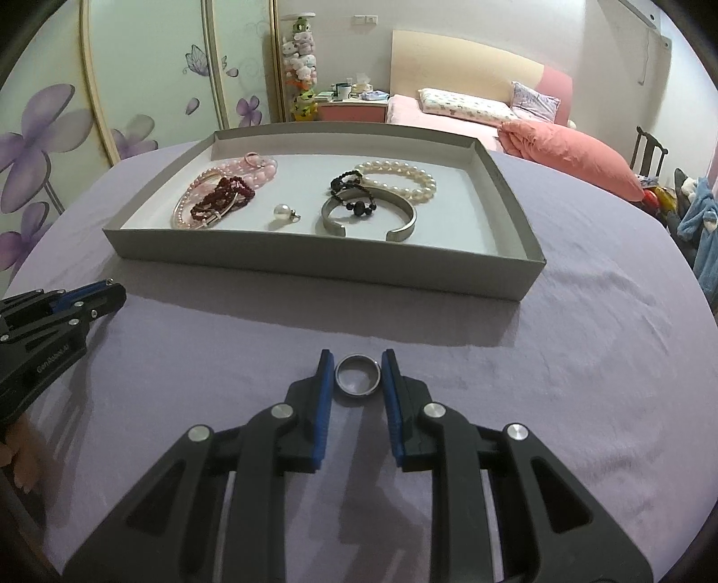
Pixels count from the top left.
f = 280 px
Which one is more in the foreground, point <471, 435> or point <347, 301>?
Point <471, 435> is closer to the camera.
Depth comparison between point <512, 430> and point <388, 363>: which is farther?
It's point <388, 363>.
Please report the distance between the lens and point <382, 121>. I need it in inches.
Somewhere near 64 inches.
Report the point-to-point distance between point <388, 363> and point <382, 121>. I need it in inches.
Straight line: 76 inches.
